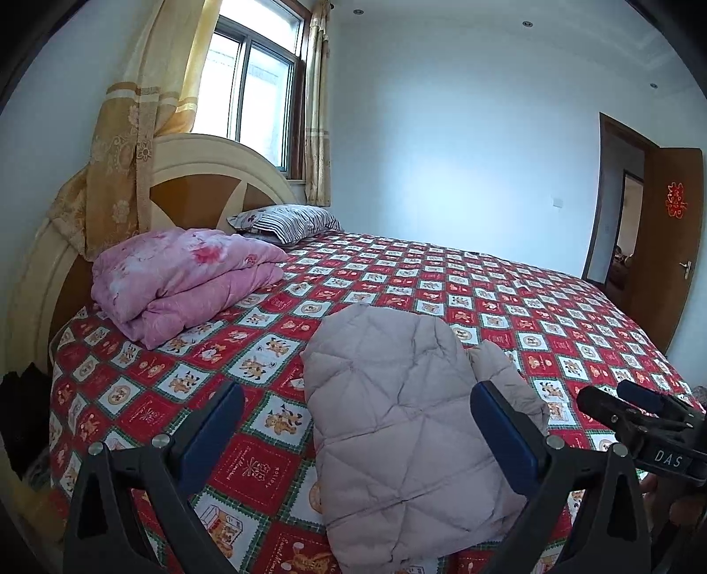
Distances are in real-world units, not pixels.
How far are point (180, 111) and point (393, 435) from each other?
4.098ft

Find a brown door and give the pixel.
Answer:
(676,230)

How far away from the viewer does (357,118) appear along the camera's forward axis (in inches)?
76.20

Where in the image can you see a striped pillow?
(287,221)

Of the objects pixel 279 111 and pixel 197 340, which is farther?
pixel 279 111

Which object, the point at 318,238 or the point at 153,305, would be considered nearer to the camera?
the point at 153,305

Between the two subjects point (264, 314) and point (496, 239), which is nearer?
point (264, 314)

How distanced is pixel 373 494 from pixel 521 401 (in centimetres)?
20.1

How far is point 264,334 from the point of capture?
0.54 meters

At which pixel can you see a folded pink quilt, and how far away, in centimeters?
(186, 283), 52.3 centimeters

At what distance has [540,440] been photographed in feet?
0.21

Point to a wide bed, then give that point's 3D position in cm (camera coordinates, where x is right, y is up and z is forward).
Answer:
(508, 300), at (51.1, 1.1, 80.8)

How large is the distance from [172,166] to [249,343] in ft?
2.72

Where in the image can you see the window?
(261, 88)

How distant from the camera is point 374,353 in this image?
32.0 centimetres

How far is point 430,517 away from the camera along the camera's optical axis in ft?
0.55

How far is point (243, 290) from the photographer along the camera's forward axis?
2.197ft

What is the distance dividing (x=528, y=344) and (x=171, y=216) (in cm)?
126.1

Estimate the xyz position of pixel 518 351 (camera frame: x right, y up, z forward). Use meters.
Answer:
(0.375, -0.109, 0.538)

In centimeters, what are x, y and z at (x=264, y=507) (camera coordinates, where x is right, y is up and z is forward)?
(-9.8, -21.7, 21.7)

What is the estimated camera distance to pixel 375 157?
2.06 meters

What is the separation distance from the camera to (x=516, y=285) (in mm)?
954
